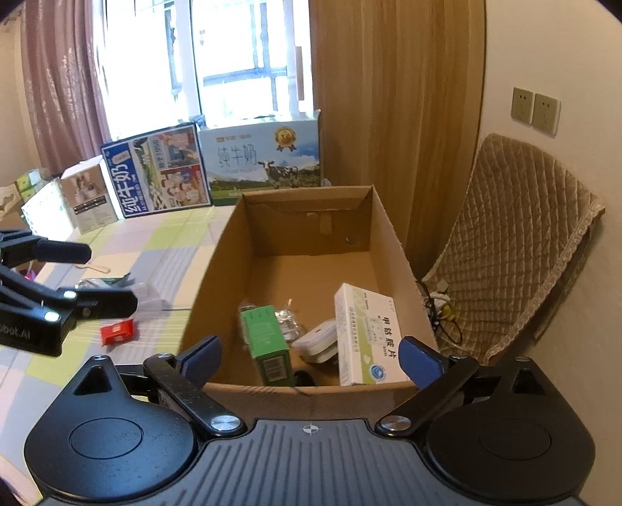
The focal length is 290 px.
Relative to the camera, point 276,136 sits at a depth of 57cm.
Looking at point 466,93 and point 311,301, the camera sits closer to point 311,301.
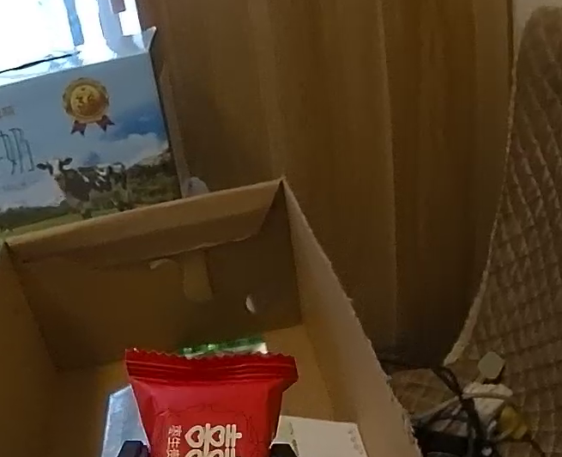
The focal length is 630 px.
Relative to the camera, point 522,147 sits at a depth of 76cm.
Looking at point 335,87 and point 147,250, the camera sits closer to point 147,250.
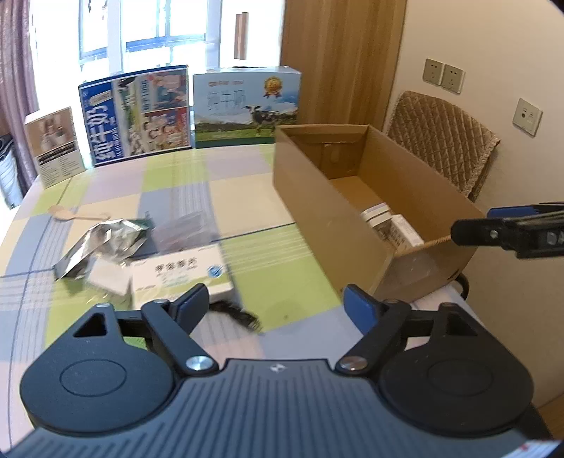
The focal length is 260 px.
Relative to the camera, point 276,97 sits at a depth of 59cm.
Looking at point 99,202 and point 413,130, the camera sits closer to point 99,202.
